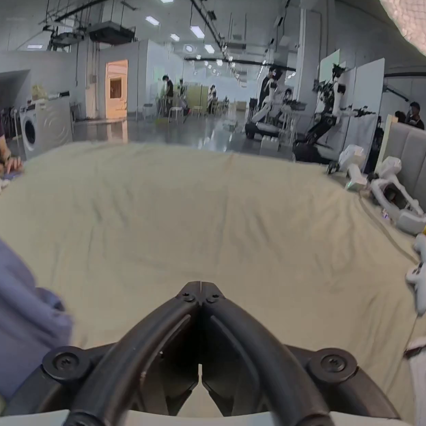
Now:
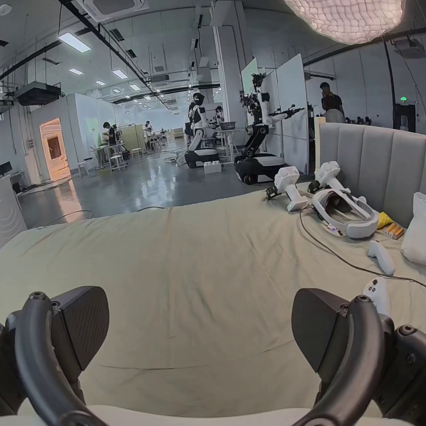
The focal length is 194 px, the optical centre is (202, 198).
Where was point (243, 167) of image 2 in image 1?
[301, 151]
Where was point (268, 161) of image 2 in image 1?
[326, 153]
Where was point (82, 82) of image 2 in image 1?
[157, 32]
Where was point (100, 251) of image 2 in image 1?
[156, 165]
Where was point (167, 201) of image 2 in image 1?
hidden
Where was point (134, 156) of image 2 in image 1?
[194, 114]
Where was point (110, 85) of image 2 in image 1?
[184, 41]
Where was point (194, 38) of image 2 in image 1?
[279, 16]
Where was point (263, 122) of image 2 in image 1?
[333, 113]
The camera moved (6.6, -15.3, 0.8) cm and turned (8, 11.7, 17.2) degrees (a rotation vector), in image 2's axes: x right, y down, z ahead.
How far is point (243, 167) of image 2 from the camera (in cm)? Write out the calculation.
Match in image 1: (301, 151)
Lens distortion: too large to triangulate
Depth ≈ 259.9 cm
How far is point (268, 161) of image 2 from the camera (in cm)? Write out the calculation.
Match in image 1: (326, 153)
Lens distortion: too large to triangulate
Depth ≈ 253.1 cm
